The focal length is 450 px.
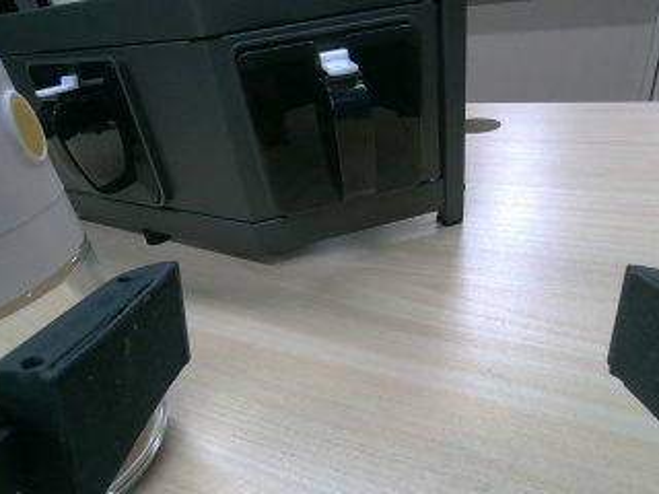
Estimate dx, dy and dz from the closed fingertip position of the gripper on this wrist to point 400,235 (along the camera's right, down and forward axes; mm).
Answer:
(8, -10, 33)

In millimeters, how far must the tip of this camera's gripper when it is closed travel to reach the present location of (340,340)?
21

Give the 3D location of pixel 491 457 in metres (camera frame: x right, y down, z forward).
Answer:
(0.028, 0.036, 0.075)

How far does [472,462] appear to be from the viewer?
0.075 m

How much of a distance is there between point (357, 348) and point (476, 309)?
0.103 ft

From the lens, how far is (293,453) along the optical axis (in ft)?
0.270

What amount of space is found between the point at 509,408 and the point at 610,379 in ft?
0.071

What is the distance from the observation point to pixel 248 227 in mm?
131

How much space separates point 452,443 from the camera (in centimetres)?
7.9

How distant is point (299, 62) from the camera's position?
10.7cm

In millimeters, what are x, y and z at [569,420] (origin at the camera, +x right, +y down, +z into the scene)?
(44, 32, 79)

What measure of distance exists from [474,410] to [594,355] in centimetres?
3.0

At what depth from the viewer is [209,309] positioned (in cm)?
12.5

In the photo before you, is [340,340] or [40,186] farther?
[340,340]

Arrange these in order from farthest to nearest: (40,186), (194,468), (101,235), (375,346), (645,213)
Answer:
(101,235), (645,213), (375,346), (194,468), (40,186)

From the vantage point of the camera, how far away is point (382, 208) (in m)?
0.137

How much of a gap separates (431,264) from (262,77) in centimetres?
6.7

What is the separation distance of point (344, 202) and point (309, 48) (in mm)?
44

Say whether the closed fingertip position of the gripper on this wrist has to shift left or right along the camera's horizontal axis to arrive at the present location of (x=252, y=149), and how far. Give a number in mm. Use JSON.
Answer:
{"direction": "left", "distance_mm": 35}

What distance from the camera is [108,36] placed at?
12.1cm

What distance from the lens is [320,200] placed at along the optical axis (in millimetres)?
126

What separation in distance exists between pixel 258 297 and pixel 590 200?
0.115m

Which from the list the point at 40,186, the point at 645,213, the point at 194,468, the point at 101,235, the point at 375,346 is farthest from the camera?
the point at 101,235

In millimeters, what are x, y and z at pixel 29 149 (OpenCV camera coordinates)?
(-39, -13, 60)

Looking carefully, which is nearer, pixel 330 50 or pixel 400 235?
pixel 330 50

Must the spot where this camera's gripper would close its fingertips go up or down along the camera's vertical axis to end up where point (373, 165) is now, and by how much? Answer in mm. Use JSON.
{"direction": "up", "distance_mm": 26}

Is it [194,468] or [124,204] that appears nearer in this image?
[194,468]
